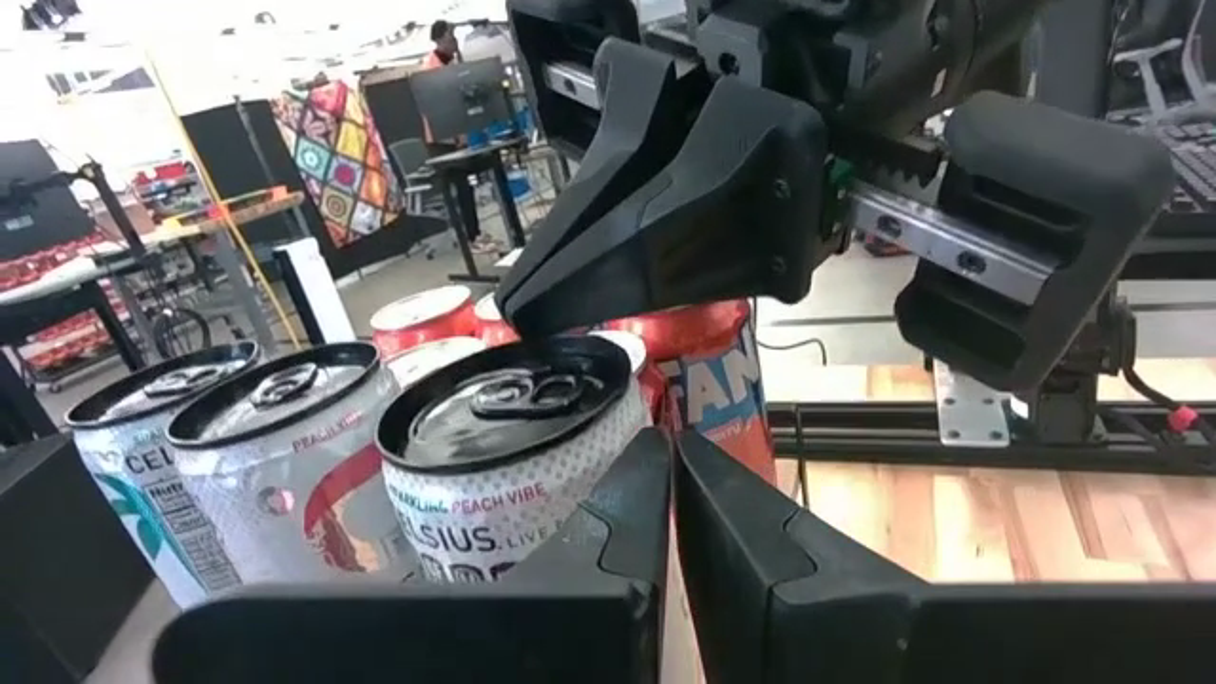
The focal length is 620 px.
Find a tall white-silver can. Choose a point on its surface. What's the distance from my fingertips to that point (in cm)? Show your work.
Where the fingertips would meet: pixel (670, 455), depth: about 11.0 cm
Tall white-silver can: pixel (508, 441), depth: about 12.4 cm
Ahead = object depth - fingertip depth = 12.4 - 11.0 = 1.4 cm
Right of the fingertips: about -3.1 cm
Down from the fingertips: about 0.0 cm
Straight-line distance = sqrt(ahead^2 + right^2 + down^2) = sqrt(1.4^2 + (-3.1)^2 + 0.0^2) = 3.4 cm
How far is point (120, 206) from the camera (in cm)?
250.4
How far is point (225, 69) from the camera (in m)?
4.69
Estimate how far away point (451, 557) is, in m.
0.12
